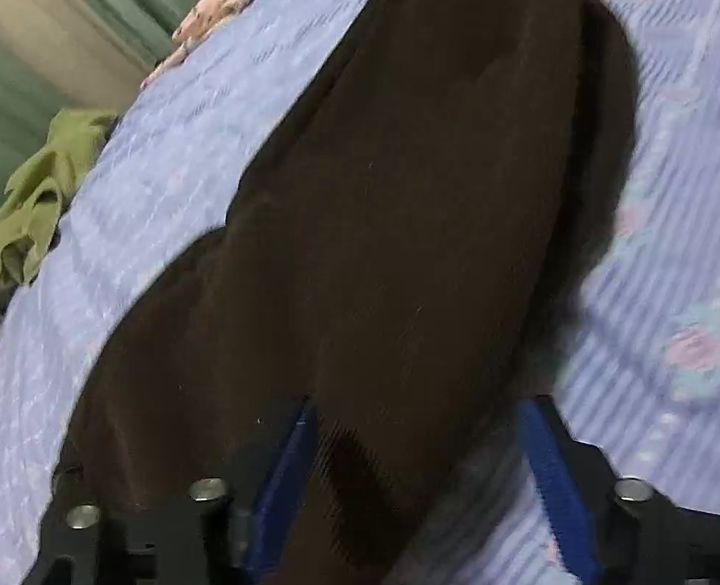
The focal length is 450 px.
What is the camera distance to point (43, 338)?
478mm

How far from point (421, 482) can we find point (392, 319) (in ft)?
0.180

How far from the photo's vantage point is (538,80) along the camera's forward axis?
0.170m

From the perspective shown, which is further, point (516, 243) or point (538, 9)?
point (538, 9)

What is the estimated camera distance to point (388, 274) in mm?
166

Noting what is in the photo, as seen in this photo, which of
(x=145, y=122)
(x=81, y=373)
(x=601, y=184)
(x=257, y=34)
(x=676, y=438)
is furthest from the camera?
(x=145, y=122)

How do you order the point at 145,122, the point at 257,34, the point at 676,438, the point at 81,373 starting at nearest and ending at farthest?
the point at 676,438 → the point at 81,373 → the point at 257,34 → the point at 145,122

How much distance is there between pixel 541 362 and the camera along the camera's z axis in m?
0.155

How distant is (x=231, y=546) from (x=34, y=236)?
39.73 inches

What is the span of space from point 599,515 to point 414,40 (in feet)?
0.818

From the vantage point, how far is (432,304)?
5.83 inches

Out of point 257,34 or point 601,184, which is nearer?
point 601,184

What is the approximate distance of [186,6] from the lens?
153.1cm

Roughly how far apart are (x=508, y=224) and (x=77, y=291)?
491 mm

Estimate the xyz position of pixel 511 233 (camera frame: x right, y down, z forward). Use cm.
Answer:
(5.1, -2.0, 14.7)

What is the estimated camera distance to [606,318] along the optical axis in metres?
0.148

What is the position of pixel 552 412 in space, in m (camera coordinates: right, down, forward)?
(0.044, 0.028, 0.096)

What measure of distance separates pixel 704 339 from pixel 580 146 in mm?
103

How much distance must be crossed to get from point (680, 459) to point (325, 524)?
0.115 meters

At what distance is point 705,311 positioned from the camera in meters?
0.125

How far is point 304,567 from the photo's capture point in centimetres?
12.1

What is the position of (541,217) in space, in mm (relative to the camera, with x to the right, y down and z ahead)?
(63, -26, 149)

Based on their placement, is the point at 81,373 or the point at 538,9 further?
the point at 81,373
